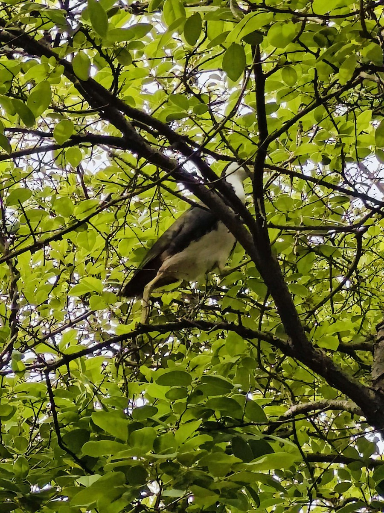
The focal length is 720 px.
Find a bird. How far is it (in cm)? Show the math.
Location: (187, 246)
Opposite edges: (141, 322), (250, 172)
Apparent span = sqrt((250 - 141)^2 + (322 - 172)^2) = 185 px
Physical span ≈ 30.1 cm
Depth = focal length * physical span / apparent span = 720 * 30.1 / 185 = 117.1 cm
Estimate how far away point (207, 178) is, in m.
0.885
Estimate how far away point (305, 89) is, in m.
0.931
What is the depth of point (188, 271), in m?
1.192
